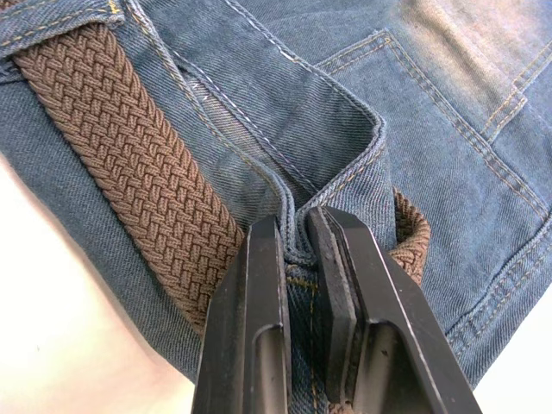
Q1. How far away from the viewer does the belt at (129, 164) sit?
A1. Approx. 0.095m

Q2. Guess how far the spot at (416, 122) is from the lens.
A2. Approx. 0.142m

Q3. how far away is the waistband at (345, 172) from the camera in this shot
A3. Approx. 0.100m

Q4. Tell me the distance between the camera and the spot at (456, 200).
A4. Approx. 0.134m

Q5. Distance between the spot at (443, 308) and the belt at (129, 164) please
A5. Approx. 0.111m

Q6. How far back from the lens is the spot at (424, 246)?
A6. Approx. 0.098m

